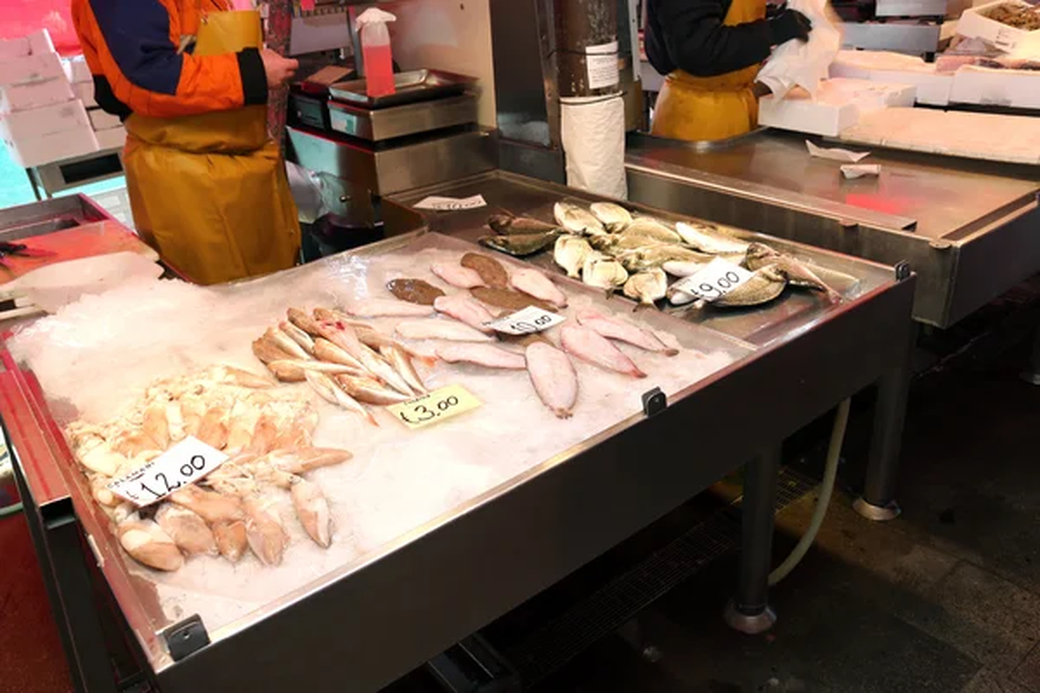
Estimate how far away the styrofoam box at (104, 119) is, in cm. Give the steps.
Edges: (89, 119), (119, 119)
True size ≈ 17.9 cm
Size in pixels = 119 - 89 = 30 px
Focal length ≈ 820 px
Distance from the camera = focal length · true size / size in pixels = 820 · 17.9 / 30 = 489.3 cm
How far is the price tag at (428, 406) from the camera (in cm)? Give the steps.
Edges: (398, 419), (473, 393)
True size ≈ 13.2 cm
Size in pixels = √((473 - 398)² + (419 - 393)²) = 79 px
Distance from the camera = focal length · true size / size in pixels = 820 · 13.2 / 79 = 137.0 cm
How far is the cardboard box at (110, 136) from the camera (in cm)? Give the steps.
Edges: (96, 139), (126, 134)
True size ≈ 18.5 cm
Size in pixels = √((126 - 96)² + (139 - 134)²) = 30 px
Distance from the camera = focal length · true size / size in pixels = 820 · 18.5 / 30 = 505.7 cm
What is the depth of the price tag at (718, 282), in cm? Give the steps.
Edges: (674, 288), (753, 274)
True size ≈ 16.7 cm
Size in pixels = √((753 - 674)² + (288 - 274)²) = 80 px
Distance from the camera = focal length · true size / size in pixels = 820 · 16.7 / 80 = 171.2 cm
